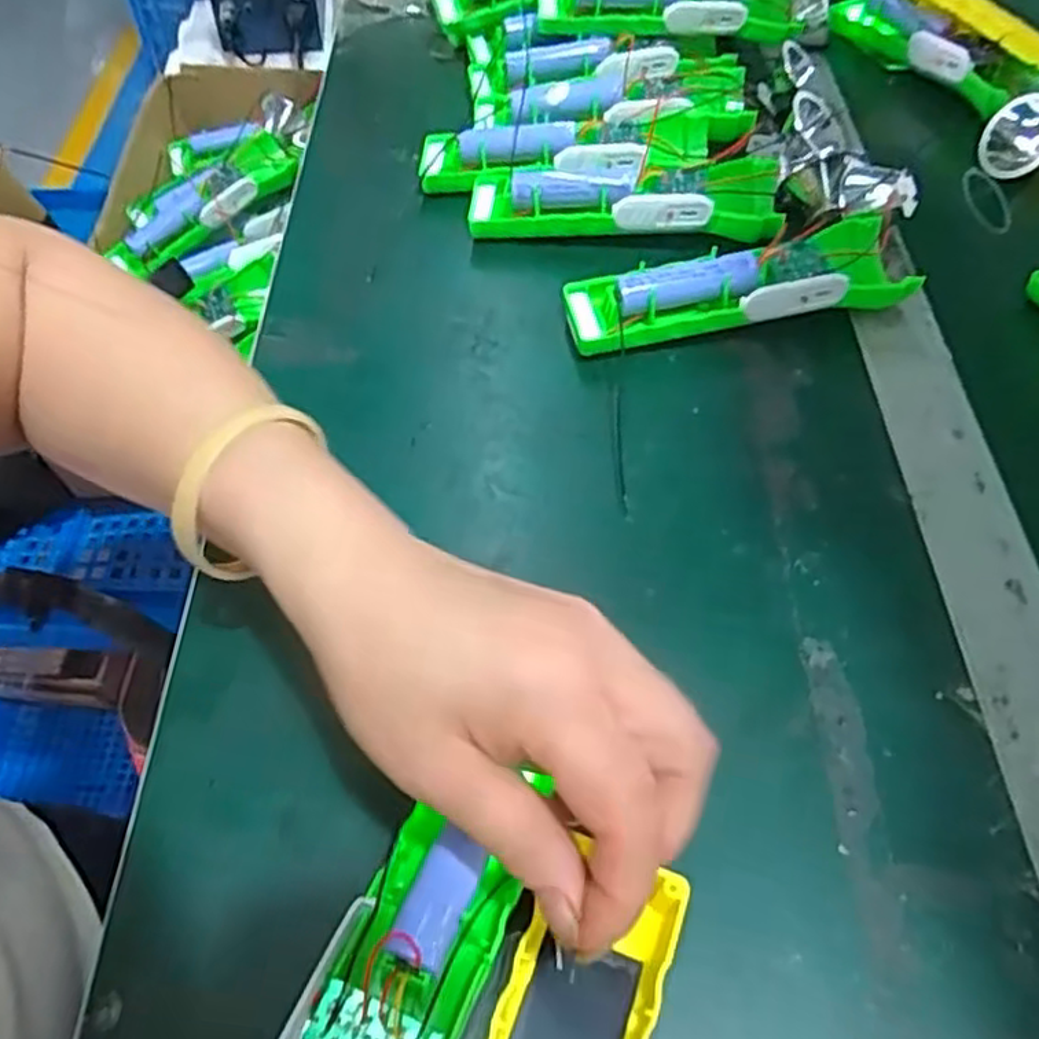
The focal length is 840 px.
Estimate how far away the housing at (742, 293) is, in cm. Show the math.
Endpoints: (565, 313), (907, 256)
True span ≈ 17.0 cm
Span in pixels = √((907 − 565)² + (313 − 256)²) = 347 px
Depth = focal length × true span / span in pixels = 840 × 17.0 / 347 = 41.2 cm
